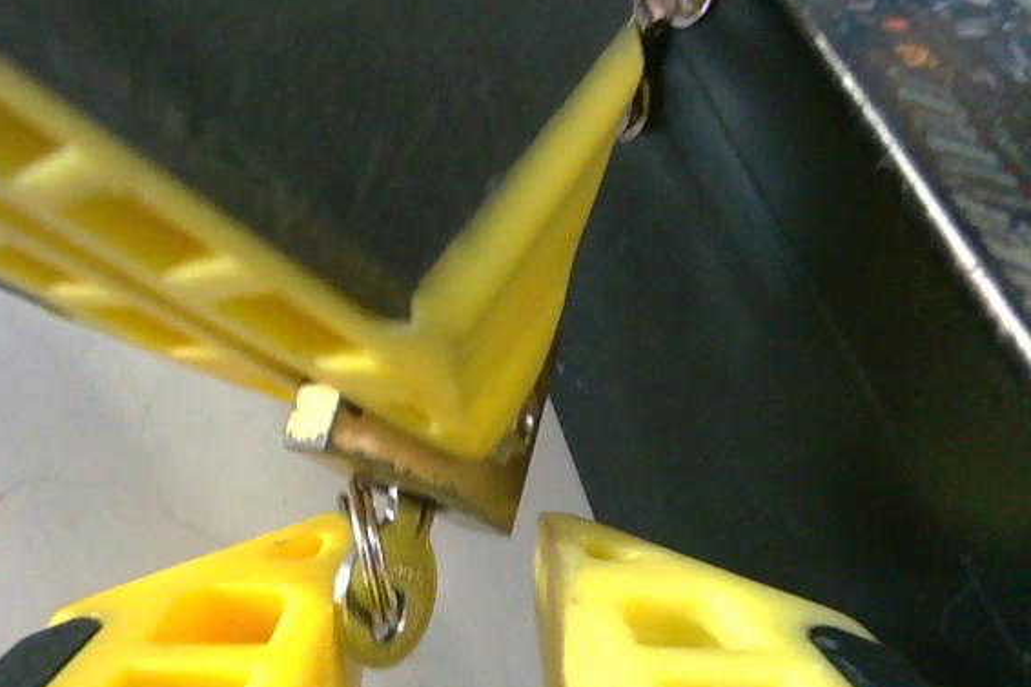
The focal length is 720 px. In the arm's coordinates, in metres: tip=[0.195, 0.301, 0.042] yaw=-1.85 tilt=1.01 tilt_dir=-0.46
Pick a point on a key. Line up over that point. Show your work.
Key: at (381, 624)
Going straight down, the gripper lands at: (454, 547)
Gap right in the picture ≈ -0.012 m
Gap up in the picture ≈ -0.011 m
Picture right, in the arm's axes = (cos(yaw), sin(yaw)) = (cos(-1.85), sin(-1.85)) = (-0.276, -0.961)
Picture up, in the arm's axes = (-sin(yaw), cos(yaw)) = (0.961, -0.276)
Move = gap right × picture right + gap up × picture up = -0.012 × (-0.276, -0.961) + (-0.011) × (0.961, -0.276) = (-0.007, 0.015) m
Goal = tip + move = (0.195, 0.301) + (-0.007, 0.015) = (0.188, 0.316) m
Length of the move = √((-0.007)² + 0.015²) = 0.017 m
Lined up before the move (within 0.02 m)? 0.017 < 0.02, so yes
